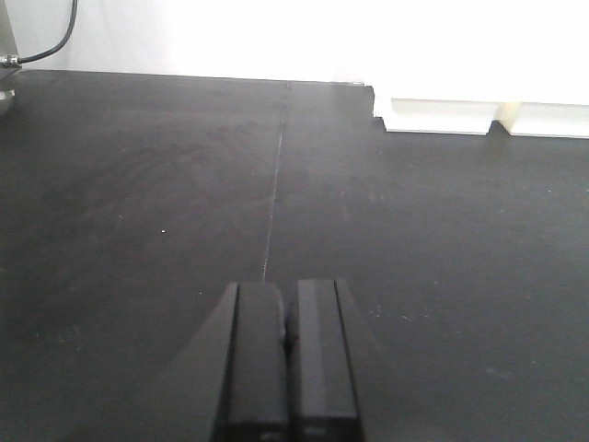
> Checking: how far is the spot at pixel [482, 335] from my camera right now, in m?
0.308 meters or so.
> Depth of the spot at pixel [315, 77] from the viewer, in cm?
The depth is 78.1 centimeters.
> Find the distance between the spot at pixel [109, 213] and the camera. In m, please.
0.415 meters or so.
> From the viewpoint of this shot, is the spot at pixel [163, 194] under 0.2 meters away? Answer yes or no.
No.
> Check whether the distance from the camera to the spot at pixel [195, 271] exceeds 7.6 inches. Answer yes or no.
Yes.
